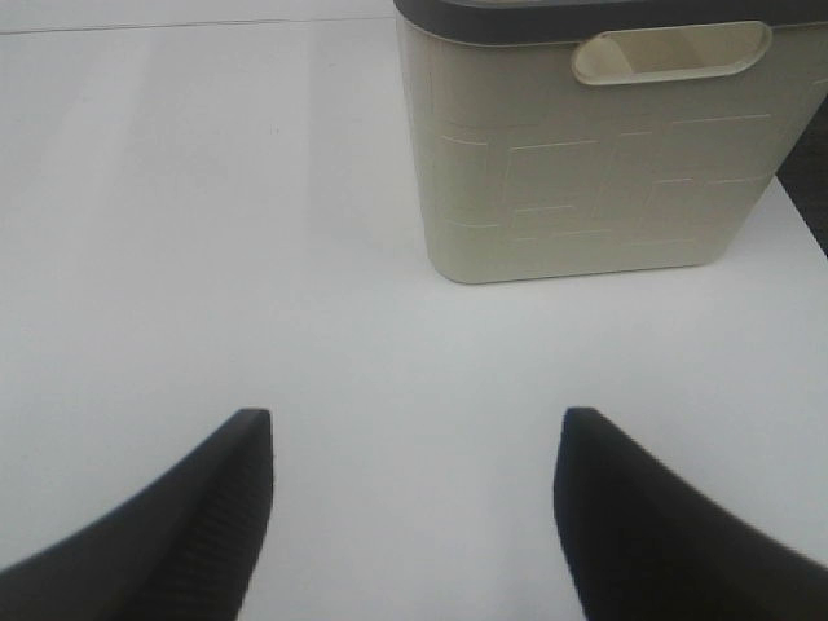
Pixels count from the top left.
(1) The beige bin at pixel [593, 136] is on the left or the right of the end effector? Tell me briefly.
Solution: It's right for the beige bin.
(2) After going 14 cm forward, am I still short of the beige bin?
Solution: Yes.
